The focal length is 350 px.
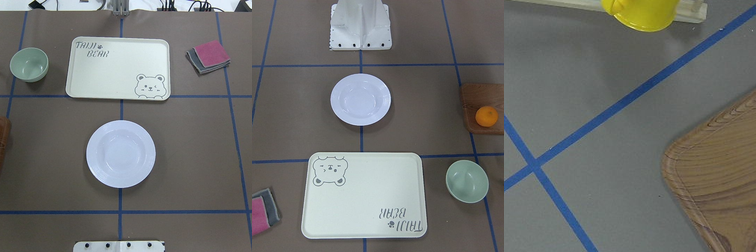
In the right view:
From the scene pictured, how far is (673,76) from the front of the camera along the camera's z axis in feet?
1.304

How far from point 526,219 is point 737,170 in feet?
0.797

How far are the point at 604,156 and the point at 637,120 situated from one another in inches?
2.21

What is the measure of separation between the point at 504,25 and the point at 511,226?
0.759ft

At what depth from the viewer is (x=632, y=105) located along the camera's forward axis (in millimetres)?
398

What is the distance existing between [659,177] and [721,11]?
20.4 centimetres

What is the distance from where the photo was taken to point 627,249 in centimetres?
39.8

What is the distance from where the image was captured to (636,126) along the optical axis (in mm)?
398

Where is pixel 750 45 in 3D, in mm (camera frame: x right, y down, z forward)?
(139, -93, 397)

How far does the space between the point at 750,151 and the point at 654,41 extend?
16.4cm

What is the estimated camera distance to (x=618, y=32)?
0.398 meters

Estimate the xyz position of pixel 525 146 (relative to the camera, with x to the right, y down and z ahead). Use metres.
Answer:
(-0.120, 0.023, 0.399)

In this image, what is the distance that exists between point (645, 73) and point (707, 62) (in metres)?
0.072

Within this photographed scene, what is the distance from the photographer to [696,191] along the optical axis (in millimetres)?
387

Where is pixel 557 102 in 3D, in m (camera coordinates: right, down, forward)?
(-0.083, -0.027, 0.398)

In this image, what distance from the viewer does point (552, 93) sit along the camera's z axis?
398 mm

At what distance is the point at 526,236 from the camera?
39.9 cm

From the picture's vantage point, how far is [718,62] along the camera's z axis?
0.397m
